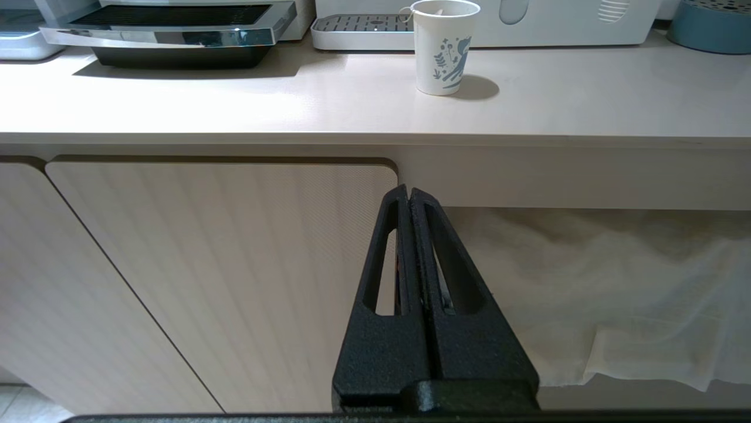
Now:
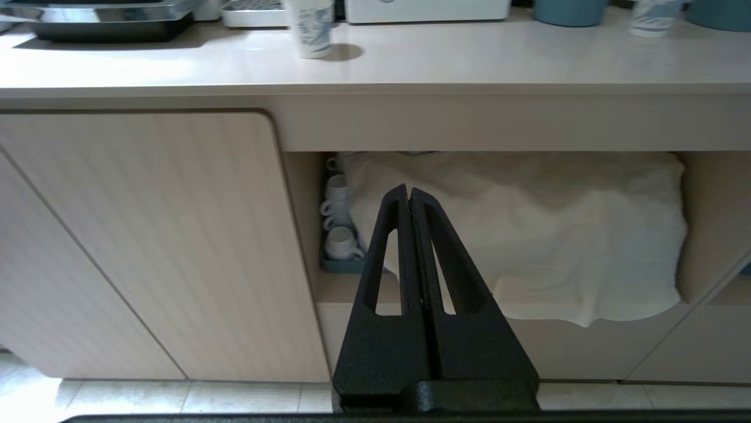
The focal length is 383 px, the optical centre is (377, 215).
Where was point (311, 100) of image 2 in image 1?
[453, 150]
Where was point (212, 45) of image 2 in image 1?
[308, 73]
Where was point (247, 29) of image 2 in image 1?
[342, 52]
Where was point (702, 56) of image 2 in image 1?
out of view
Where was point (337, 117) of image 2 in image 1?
[479, 170]
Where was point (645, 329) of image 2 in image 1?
out of view
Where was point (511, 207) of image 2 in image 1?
[624, 255]
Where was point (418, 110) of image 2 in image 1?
[582, 164]
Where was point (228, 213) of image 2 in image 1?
[320, 271]
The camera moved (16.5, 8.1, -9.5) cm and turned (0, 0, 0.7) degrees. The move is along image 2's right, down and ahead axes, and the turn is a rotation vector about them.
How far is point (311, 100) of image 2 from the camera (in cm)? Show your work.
In image 1: (453, 150)
Lens distortion: small
Without the rotation = (453, 150) rotated by (0, 0, -0.7) degrees = (452, 149)
Parallax in x = 452 - 311 = 141 px
Pixels from centre = 452 - 377 = 75 px
Depth = (focal length * move right - pixels from centre * move ahead) / parallax = (383 * 16.5 - 75 * (-9.5)) / 141 = (6319.5 - (-712.5)) / 141 = 7032 / 141 = 49.9 cm
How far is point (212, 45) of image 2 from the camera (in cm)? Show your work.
In image 1: (308, 73)
Lens distortion: small
Without the rotation = (308, 73) rotated by (0, 0, -0.7) degrees = (306, 74)
Parallax in x = 306 - 212 = 94 px
Pixels from centre = 306 - 377 = -71 px
Depth = (focal length * move right - pixels from centre * move ahead) / parallax = (383 * 16.5 - (-71) * (-9.5)) / 94 = (6319.5 - 674.5) / 94 = 5645 / 94 = 60.1 cm
